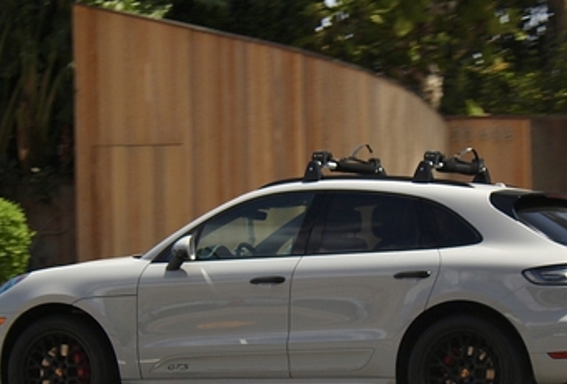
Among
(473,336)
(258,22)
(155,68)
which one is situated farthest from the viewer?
(258,22)

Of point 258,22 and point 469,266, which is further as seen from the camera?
point 258,22

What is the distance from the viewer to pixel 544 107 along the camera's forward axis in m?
21.5

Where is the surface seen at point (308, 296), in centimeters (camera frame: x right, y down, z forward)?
(16, 68, 1073)

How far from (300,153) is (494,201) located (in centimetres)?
553

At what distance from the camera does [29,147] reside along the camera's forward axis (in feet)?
59.8

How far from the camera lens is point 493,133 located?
58.6 ft

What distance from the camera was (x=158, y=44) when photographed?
52.9 ft

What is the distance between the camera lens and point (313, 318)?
35.1 feet

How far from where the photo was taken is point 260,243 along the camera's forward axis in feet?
36.3

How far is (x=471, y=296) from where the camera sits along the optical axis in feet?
33.7

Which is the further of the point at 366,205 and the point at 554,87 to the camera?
the point at 554,87

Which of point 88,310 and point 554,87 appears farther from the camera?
point 554,87

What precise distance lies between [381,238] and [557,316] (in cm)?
133

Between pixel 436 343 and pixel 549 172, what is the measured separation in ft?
25.5

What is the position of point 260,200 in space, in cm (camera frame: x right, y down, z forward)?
(-16, 6, 1121)

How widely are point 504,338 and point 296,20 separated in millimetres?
10807

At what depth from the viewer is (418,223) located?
35.3 feet

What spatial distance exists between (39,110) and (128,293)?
738cm

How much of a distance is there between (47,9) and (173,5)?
226 centimetres

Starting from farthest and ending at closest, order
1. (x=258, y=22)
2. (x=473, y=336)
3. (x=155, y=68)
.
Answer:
(x=258, y=22), (x=155, y=68), (x=473, y=336)

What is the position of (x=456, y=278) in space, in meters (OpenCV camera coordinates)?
(1.08, 0.54, 10.34)

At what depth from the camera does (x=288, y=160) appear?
629 inches
